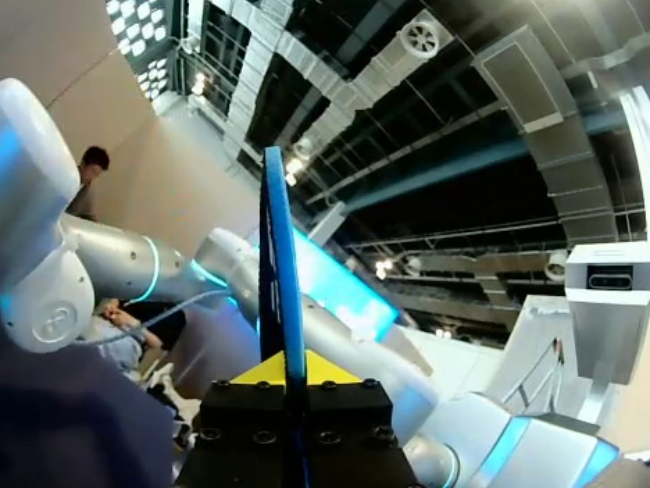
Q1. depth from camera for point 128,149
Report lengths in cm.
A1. 200.4 cm

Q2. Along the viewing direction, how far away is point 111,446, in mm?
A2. 407 mm

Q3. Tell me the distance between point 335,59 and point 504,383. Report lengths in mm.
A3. 5148 mm

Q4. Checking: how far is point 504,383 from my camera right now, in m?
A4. 1.670 m

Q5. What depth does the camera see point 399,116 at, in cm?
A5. 481.5 cm

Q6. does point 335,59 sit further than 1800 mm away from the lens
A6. yep

